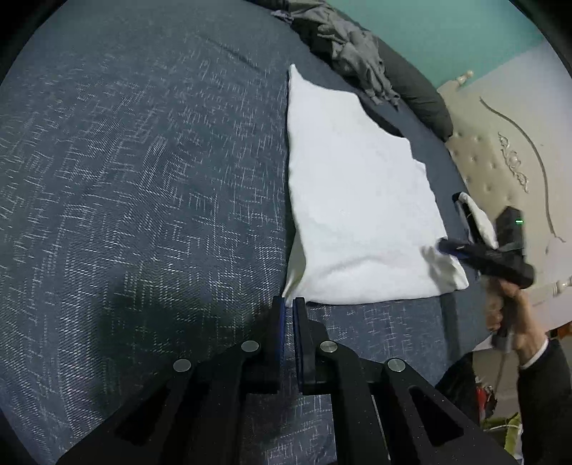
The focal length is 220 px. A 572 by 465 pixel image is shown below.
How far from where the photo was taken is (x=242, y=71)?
0.687 feet

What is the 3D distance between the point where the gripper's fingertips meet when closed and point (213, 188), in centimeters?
9.0

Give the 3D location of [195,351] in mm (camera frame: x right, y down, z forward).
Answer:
(-52, 61, 107)

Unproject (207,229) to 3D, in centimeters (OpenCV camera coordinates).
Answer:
(-5.1, -0.9, 13.3)

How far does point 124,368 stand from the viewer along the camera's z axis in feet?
0.26

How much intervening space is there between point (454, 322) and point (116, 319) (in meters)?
0.50

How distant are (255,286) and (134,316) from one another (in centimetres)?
7.8

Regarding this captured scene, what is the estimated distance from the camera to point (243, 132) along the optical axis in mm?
176

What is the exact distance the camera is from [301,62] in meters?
0.32

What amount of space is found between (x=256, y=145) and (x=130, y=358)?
18.4 centimetres

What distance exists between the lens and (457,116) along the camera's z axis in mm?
771

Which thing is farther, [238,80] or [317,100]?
[317,100]

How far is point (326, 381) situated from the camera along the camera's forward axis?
0.07m

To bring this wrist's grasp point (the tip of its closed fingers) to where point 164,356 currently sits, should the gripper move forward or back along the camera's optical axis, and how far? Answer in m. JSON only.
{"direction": "back", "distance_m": 0.035}

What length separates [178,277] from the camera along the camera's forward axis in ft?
0.38

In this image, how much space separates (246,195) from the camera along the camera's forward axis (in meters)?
0.16

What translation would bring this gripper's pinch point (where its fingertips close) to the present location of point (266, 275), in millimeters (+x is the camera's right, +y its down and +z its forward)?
(-14, -13, 18)

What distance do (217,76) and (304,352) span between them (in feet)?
0.86

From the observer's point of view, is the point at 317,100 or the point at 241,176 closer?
the point at 241,176

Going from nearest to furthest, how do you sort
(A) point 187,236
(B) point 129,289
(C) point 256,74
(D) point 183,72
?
(B) point 129,289 < (A) point 187,236 < (D) point 183,72 < (C) point 256,74

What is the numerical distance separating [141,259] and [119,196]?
0.04m

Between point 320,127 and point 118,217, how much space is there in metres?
0.23

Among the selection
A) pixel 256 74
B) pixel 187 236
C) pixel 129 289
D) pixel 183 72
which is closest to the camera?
pixel 129 289

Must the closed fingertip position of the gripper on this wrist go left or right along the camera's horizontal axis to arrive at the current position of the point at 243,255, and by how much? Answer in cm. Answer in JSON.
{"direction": "left", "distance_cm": 2.9}

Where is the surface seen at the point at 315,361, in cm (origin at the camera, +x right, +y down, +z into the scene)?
(1.1, 4.4, 7.4)

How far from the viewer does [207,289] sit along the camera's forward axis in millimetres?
123
